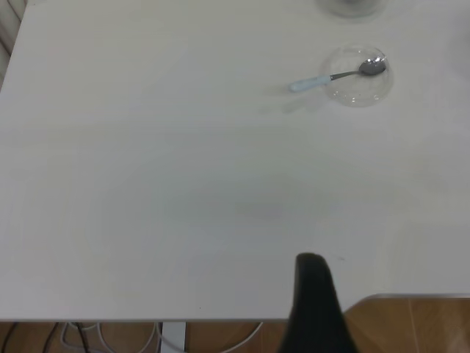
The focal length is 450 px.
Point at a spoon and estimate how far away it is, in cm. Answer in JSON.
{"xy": [372, 66], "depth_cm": 57.0}
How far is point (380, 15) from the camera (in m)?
0.610
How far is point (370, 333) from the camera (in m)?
1.221
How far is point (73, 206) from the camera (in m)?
0.509
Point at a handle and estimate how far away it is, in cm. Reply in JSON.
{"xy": [304, 84], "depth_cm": 56.5}
